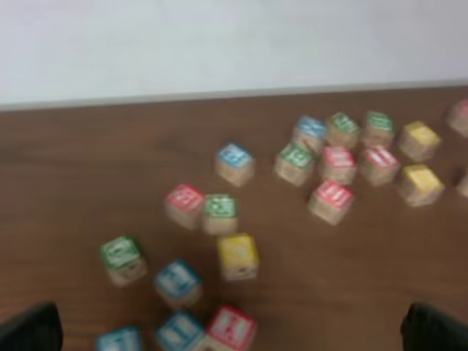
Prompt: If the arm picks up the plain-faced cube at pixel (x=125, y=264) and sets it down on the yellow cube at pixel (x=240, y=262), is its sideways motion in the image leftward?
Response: No

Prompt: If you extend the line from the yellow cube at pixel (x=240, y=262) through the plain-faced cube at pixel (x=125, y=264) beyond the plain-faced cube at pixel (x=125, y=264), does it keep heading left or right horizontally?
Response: Left

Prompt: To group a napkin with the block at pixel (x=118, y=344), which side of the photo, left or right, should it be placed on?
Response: Left

